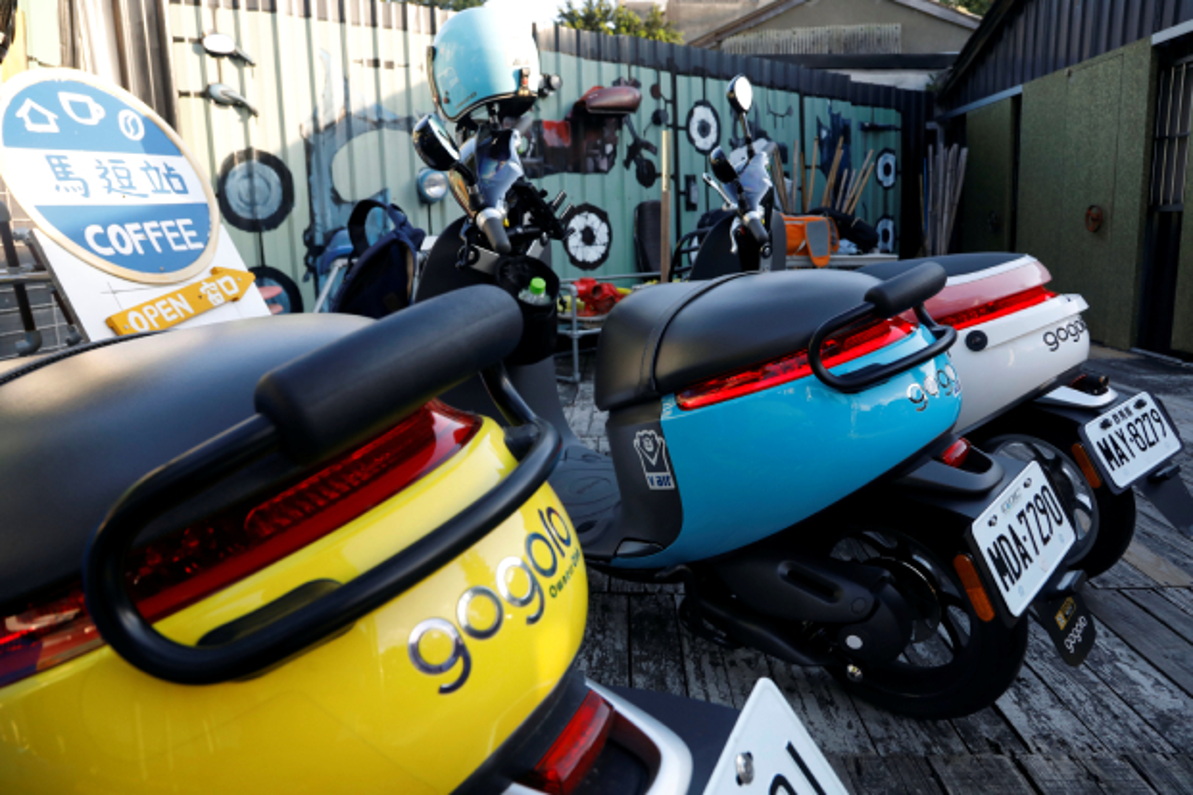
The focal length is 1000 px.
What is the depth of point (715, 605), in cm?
129.3
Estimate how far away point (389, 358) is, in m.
0.607
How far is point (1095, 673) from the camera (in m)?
1.394
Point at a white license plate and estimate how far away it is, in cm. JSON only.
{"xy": [1024, 538], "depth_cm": 115.8}
